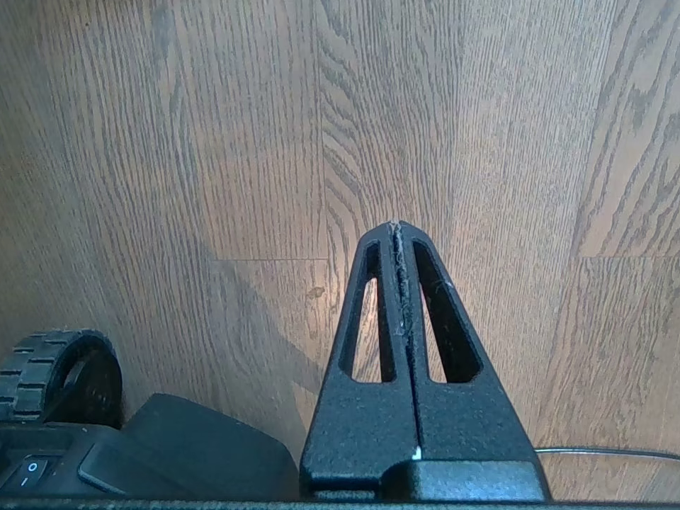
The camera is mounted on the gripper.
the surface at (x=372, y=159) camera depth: 427 millimeters
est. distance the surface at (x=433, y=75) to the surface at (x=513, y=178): 122 millimeters
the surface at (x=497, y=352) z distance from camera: 500 millimeters
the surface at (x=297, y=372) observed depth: 532 millimeters
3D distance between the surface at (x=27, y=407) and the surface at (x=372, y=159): 383 millimeters
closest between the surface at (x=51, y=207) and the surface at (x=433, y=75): the surface at (x=433, y=75)
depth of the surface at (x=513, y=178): 424 millimeters
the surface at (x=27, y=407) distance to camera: 415 millimeters
